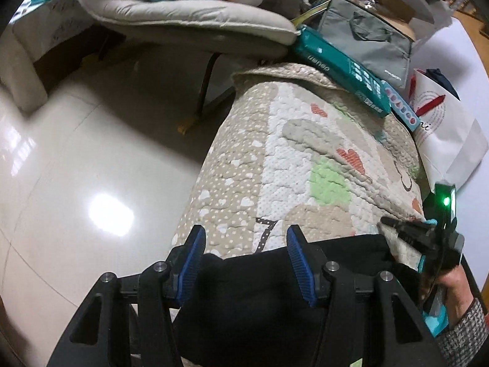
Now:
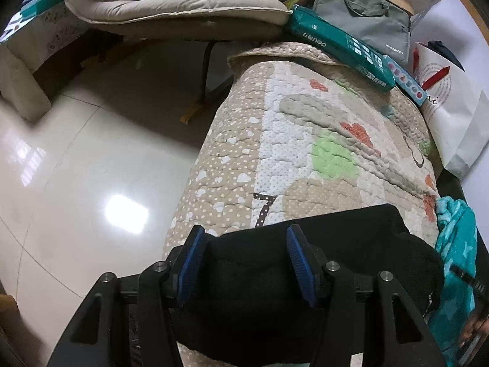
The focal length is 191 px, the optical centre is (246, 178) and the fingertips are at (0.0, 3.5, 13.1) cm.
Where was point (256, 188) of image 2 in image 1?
[258, 213]
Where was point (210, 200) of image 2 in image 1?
[214, 221]
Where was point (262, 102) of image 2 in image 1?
[266, 125]
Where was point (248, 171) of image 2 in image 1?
[251, 196]
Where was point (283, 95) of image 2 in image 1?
[285, 119]
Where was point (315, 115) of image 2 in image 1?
[314, 142]
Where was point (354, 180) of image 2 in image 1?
[346, 206]
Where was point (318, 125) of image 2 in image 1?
[316, 151]
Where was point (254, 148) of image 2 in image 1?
[257, 172]
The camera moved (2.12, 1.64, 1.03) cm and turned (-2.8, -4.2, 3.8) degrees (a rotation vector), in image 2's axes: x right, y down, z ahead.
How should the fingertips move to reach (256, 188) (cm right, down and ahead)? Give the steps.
Same point in image 1: (258, 213)
Lens distortion: small
With the camera's turn undone = (258, 213) rotated by (2.8, 4.2, -3.8) degrees = (274, 202)
Disparity in x = 274 - 256 = 18 px
Pixels from centre = 274 - 246 = 28 px
Depth = (focal length * move right - pixels from centre * move ahead) / disparity = (191 * 2.12 - 28 * 1.03) / 18 = (404.92 - 28.84) / 18 = 376.08 / 18 = 20.9 cm
Right of the camera = (x - centre x) * depth / focal length = (256 - 246) * 20.9 / 191 = 1.1 cm
Down from the camera = (y - centre y) * depth / focal length = (188 - 178) * 20.9 / 191 = 1.1 cm
Offset = (right, down, depth) - fingertips = (1.1, 1.1, 20.9) - (0.0, 3.5, 13.1) = (1.1, -2.4, 7.8) cm
Would closing now pinch that exact spot? no
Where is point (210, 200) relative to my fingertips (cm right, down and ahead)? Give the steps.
Same point in image 1: (214, 221)
Lens distortion: small
With the camera's turn undone = (214, 221) rotated by (2.8, 4.2, -3.8) degrees = (231, 212)
Disparity in x = 231 - 210 = 21 px
Pixels from centre = 231 - 246 = -15 px
Depth = (focal length * move right - pixels from centre * move ahead) / disparity = (191 * 2.12 - (-15) * 1.03) / 21 = (404.92 - (-15.45)) / 21 = 420.37 / 21 = 20.0 cm
Right of the camera = (x - centre x) * depth / focal length = (210 - 246) * 20.0 / 191 = -3.8 cm
Down from the camera = (y - centre y) * depth / focal length = (200 - 178) * 20.0 / 191 = 2.3 cm
Offset = (right, down, depth) - fingertips = (-3.8, 2.3, 20.0) - (0.0, 3.5, 13.1) = (-3.8, -1.2, 6.9) cm
Would closing now pinch that exact spot? no
